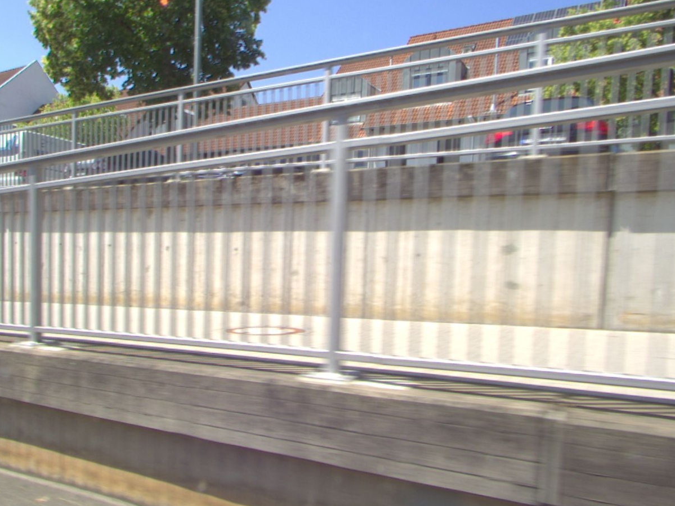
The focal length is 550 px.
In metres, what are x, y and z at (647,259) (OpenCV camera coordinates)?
(2.78, 0.07, 5.30)

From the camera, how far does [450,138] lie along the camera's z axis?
245 centimetres

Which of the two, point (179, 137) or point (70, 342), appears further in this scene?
point (70, 342)

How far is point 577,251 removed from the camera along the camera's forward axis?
5.56 meters

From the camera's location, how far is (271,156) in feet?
9.46

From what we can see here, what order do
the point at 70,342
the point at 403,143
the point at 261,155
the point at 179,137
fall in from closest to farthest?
the point at 403,143 → the point at 261,155 → the point at 179,137 → the point at 70,342

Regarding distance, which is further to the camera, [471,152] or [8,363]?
[471,152]

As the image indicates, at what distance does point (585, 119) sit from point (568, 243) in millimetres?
3601

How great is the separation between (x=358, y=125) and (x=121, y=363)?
74.4 inches

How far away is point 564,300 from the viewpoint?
5.60m

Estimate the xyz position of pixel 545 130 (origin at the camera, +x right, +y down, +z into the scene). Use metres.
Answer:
(0.82, -0.47, 2.33)

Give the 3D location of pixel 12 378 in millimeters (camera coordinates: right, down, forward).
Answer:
(-2252, 832, 3593)

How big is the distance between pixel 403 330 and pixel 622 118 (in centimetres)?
361

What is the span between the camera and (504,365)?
3403 millimetres

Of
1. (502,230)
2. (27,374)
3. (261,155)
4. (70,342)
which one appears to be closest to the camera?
(261,155)

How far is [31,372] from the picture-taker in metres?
3.52

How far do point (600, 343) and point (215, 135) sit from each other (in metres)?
3.44

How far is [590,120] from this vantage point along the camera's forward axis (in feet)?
7.33

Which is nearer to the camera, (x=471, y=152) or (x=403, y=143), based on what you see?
(x=403, y=143)

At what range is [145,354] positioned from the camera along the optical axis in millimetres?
3469

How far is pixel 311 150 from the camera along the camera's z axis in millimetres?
2782

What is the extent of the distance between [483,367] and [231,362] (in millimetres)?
1509

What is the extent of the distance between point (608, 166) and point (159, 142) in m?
4.13
